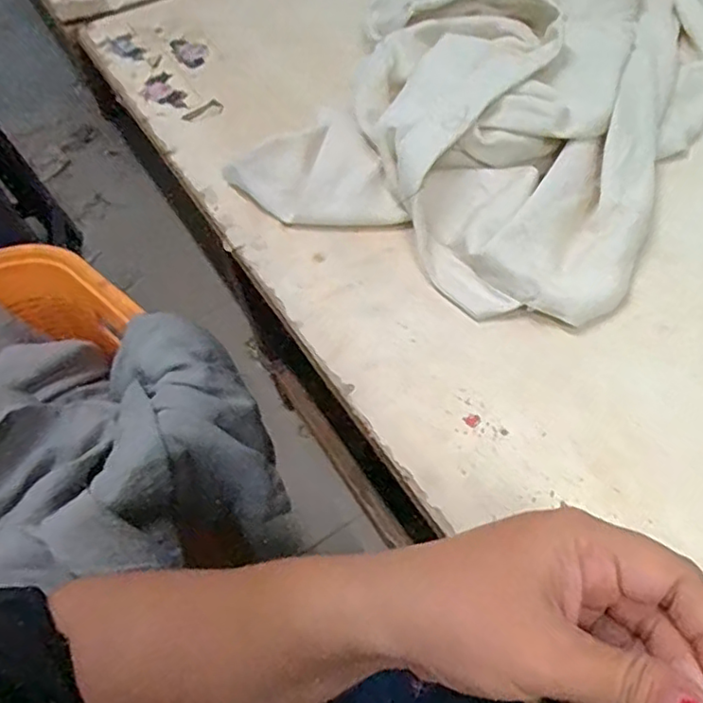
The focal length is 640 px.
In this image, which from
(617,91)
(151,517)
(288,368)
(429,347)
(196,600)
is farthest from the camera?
(288,368)

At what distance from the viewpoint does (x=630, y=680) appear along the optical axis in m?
0.200

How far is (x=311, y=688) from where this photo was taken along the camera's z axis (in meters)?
0.259

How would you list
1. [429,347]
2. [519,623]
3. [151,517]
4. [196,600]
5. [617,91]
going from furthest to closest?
[151,517] → [617,91] → [429,347] → [196,600] → [519,623]

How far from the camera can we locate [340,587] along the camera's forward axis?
24.0cm

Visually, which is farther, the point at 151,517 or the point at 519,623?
the point at 151,517

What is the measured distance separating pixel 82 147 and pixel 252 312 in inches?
36.47

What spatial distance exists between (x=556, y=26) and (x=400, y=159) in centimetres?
17.9

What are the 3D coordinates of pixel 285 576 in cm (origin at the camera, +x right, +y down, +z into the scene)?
(-2.6, 9.0, 26.2)

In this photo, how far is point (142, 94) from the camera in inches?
24.20

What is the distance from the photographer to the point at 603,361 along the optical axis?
0.391 m

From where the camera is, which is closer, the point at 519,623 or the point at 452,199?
the point at 519,623

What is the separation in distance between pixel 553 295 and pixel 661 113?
222 mm

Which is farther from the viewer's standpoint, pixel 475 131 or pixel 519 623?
pixel 475 131

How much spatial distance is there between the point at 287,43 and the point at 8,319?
0.444m

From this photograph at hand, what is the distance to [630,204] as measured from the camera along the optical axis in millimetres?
431

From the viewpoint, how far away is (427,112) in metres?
0.449

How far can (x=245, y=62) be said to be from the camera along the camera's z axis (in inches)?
25.18

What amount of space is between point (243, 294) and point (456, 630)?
98.5 cm

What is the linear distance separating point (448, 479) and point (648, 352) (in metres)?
0.153

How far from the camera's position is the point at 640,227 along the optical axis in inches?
16.74

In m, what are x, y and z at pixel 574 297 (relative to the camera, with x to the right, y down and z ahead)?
(0.145, -0.035, 0.402)

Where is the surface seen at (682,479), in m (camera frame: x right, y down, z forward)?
(0.183, 0.070, 0.342)
